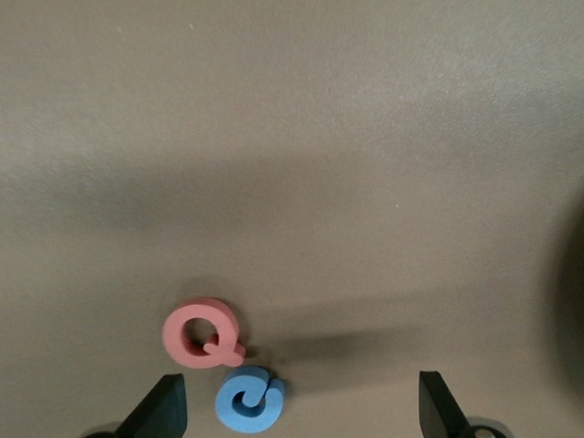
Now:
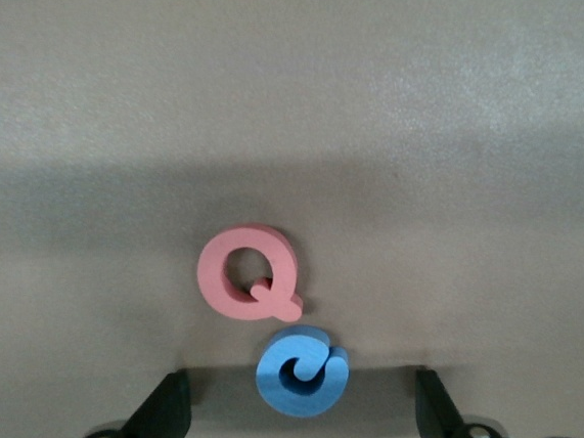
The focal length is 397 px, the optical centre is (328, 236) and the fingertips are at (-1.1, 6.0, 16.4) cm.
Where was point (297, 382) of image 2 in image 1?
[246, 408]
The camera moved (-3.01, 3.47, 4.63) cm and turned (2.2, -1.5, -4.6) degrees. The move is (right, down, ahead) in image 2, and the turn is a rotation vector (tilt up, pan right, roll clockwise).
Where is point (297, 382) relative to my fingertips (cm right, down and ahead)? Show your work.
In image 1: (246, 408)
Lens distortion: small
Corrected for the turn = (246, 408) rotated by (-2.2, 1.5, 4.6) degrees = (241, 419)
Disparity in x = 241 - 297 = -56 px
Pixels from centre = 241 - 328 = -87 px
Depth = (focal length * move right - pixels from centre * move ahead) / disparity = (397 * (-3.01) - (-87) * 4.63) / (-56) = (-1194.97 - (-402.81)) / (-56) = -792.16 / (-56) = 14.1 cm
Right of the camera = (x - centre x) * depth / focal length = (297 - 328) * 14.1 / 397 = -1.1 cm
Down from the camera = (y - centre y) * depth / focal length = (382 - 236) * 14.1 / 397 = 5.2 cm
Offset = (right, down, depth) - fingertips = (-1.1, 5.2, 14.1) - (-1.1, 6.0, 16.4) = (0.0, -0.8, -2.3) cm
Between the fingers? maybe
